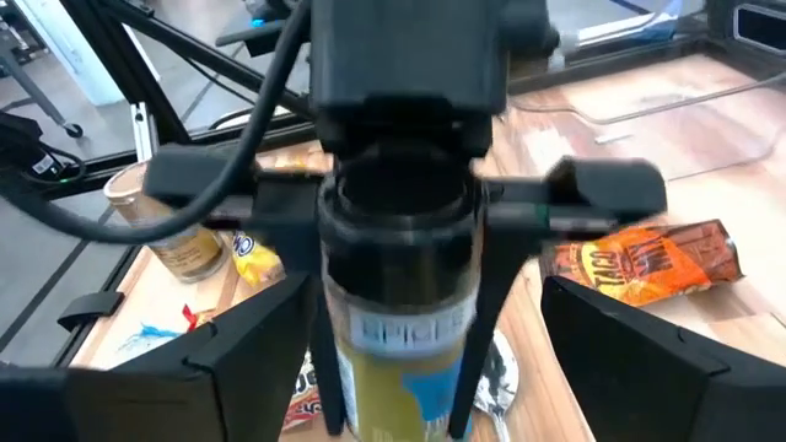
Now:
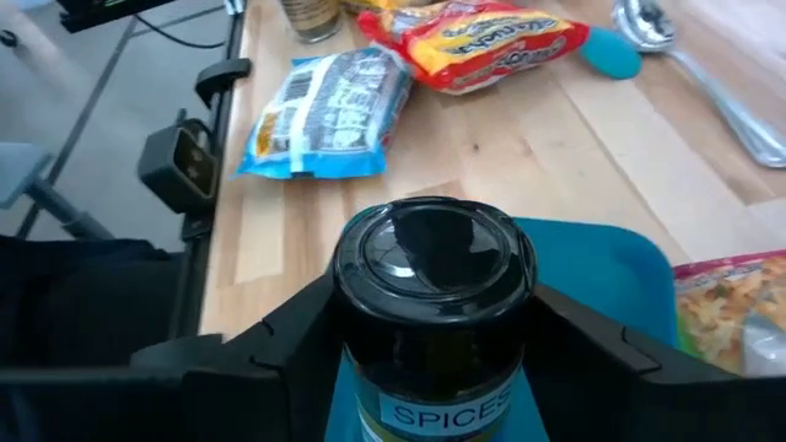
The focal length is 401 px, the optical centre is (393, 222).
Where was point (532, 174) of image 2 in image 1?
out of view
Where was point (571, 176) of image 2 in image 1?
out of view
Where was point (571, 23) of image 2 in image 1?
hidden
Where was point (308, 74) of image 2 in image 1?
hidden
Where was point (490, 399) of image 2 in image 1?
on the gripper
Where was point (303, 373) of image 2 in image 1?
on the gripper
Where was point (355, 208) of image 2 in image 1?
out of view
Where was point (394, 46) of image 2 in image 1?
hidden
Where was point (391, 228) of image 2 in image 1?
moved
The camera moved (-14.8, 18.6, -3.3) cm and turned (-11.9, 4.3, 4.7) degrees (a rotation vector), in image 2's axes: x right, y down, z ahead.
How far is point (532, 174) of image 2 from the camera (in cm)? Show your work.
Match in image 1: out of view, so can't triangulate
Depth by eye ≈ 25.9 cm
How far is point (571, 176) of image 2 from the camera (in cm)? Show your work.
Match in image 1: out of view, so can't triangulate
Depth by eye ≈ 25.1 cm
